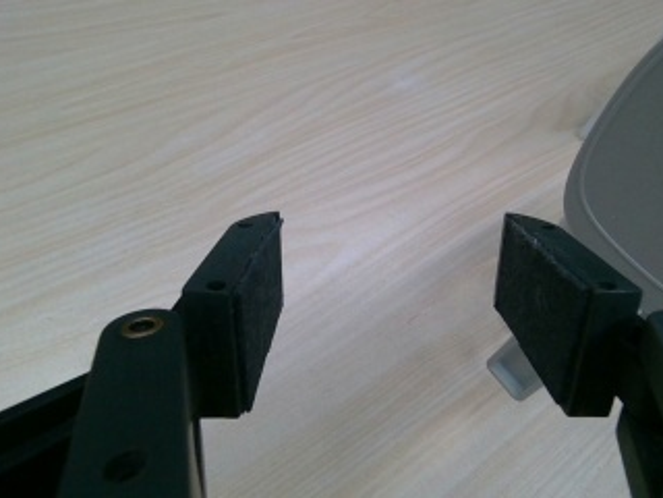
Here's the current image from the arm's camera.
**Please report the distance between the lens and pixel (x=228, y=465). A rough figure will do. Write numbers in words.**
Nineteen centimetres

**Is pixel (x=216, y=449) nearer to the camera than pixel (x=59, y=81), or the other way round?**
Pixel (x=216, y=449)

**please estimate depth for pixel (x=139, y=295)
A rough figure will do. Write numbers in words.**
Twenty-three centimetres

**From the camera, how far is pixel (x=34, y=389)? A rough figure will do. Write numbers in words.**
Twenty-one centimetres

**Please report the distance between the lens and pixel (x=247, y=160). A rough figure will do. Write numbers in words.**
Twenty-nine centimetres

**Find the distance between pixel (x=73, y=357) and the camera. A rough figure will do. Write numbers in words.**
Twenty-two centimetres

**Please give distance of pixel (x=73, y=357) from pixel (x=228, y=465). A rough figure will do. Write numbers in words.**
Nine centimetres

